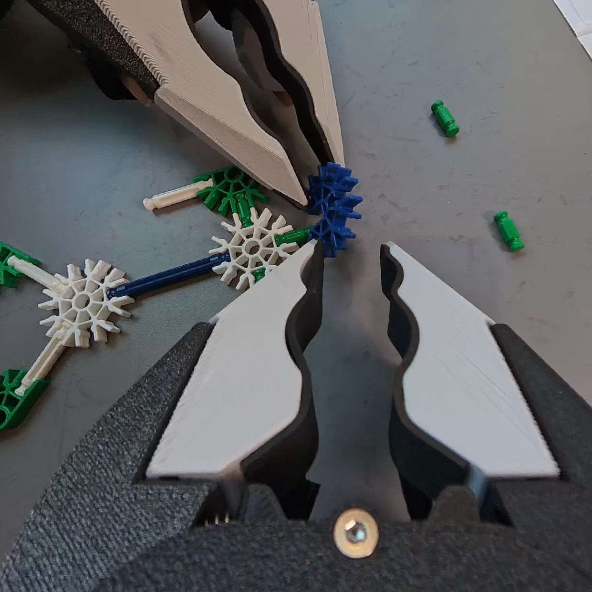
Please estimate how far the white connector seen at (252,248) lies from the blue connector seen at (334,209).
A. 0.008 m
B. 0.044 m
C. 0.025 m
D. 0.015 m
B. 0.044 m
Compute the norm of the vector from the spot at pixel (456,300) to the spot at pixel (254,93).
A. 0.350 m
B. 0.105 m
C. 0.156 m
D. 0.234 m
C. 0.156 m
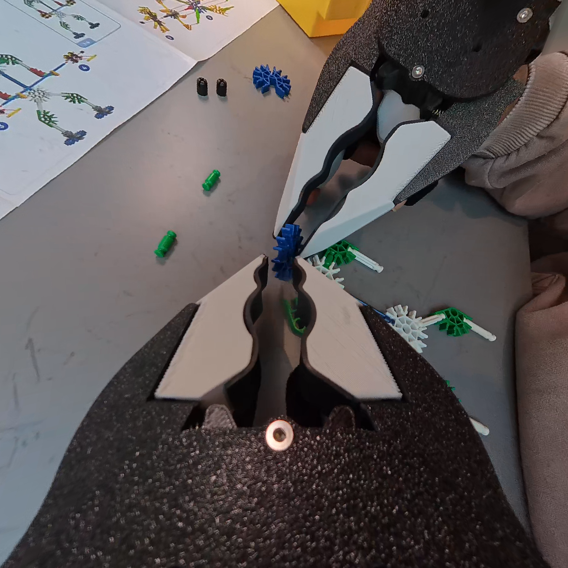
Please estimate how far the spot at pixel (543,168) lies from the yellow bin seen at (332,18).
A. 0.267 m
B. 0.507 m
A. 0.267 m
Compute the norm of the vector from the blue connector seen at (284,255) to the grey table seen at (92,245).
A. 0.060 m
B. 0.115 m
B. 0.115 m
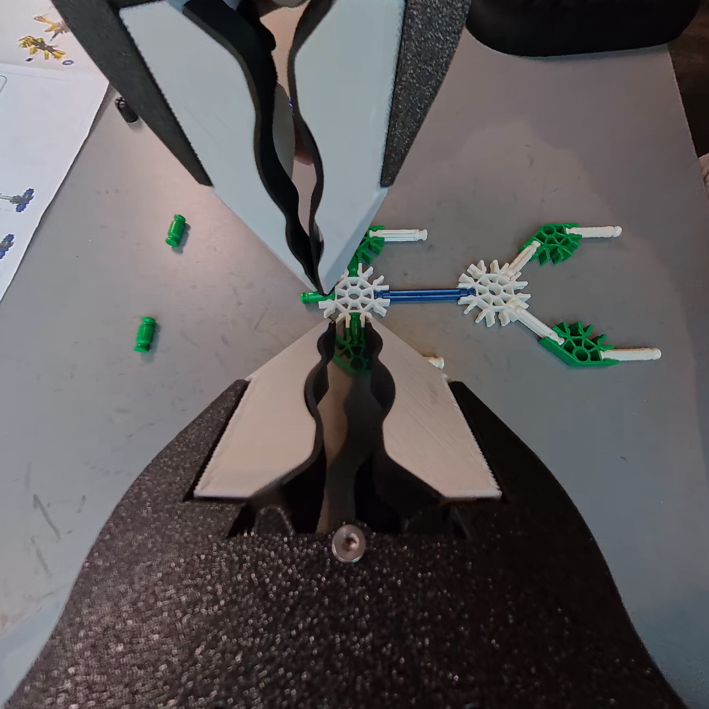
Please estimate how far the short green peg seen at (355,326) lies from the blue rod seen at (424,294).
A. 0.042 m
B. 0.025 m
A. 0.042 m
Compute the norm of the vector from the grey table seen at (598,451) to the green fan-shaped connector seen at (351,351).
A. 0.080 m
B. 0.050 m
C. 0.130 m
C. 0.130 m
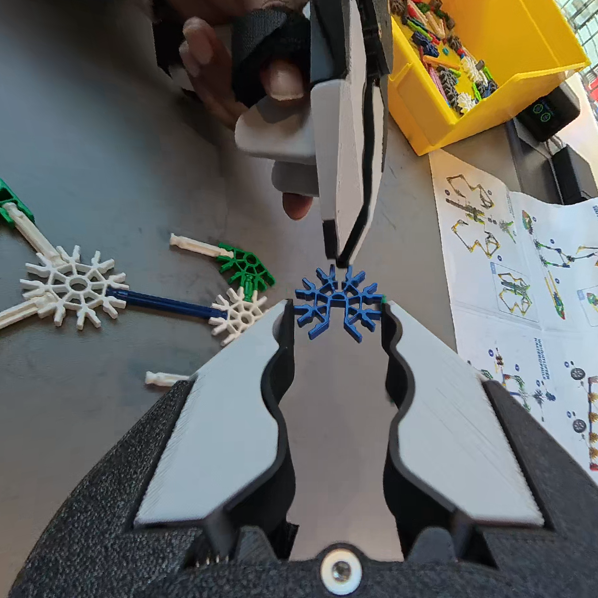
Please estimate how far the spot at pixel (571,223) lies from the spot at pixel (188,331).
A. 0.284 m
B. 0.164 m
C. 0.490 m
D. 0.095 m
C. 0.490 m
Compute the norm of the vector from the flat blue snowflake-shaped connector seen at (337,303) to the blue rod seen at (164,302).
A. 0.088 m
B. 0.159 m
A. 0.088 m
